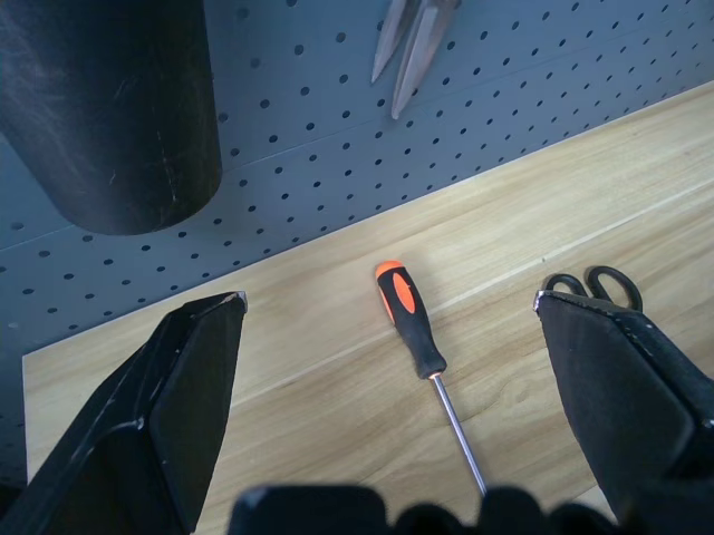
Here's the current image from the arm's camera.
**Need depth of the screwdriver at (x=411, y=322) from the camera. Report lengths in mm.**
287

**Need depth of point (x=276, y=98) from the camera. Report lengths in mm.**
245

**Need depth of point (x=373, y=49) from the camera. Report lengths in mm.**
246

